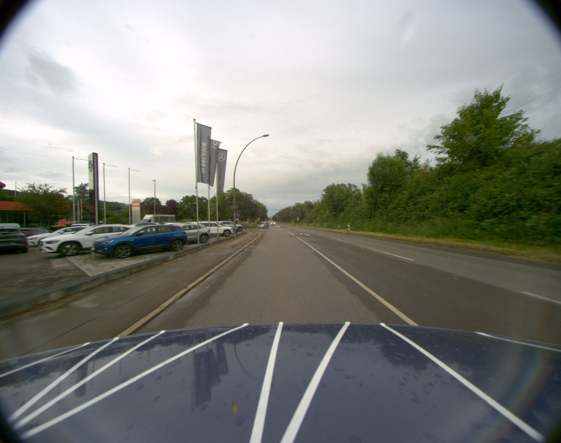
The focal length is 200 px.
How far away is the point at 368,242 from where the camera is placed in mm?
13366

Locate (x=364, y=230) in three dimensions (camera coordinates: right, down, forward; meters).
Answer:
(10.16, 0.79, 24.18)

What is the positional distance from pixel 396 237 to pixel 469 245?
6.14 meters

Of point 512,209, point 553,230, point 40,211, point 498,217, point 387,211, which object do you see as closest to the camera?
point 553,230

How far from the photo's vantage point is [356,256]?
27.7 feet

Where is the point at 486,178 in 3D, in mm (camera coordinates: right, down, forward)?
(12691, -2784, 12235)

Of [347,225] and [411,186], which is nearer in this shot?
[411,186]

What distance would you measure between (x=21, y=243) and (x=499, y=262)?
22.4 metres

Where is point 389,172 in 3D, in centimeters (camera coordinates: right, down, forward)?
(1228, -580, 2235)

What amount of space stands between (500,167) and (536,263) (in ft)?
32.3

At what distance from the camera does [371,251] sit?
31.5 ft

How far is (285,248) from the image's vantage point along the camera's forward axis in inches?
474

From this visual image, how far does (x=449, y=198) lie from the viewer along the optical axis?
538 inches

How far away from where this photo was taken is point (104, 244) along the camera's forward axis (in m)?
9.24

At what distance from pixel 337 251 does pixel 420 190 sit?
12.5 meters

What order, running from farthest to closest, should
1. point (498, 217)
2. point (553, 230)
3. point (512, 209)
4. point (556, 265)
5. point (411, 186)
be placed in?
1. point (411, 186)
2. point (498, 217)
3. point (512, 209)
4. point (553, 230)
5. point (556, 265)

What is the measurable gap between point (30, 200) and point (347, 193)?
154 ft

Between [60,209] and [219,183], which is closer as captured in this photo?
[219,183]

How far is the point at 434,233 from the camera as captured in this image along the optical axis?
1304cm

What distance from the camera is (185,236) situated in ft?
40.2

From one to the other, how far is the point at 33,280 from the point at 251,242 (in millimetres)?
11024

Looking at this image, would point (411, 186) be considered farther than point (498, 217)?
Yes

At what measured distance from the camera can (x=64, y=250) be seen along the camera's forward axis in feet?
32.6
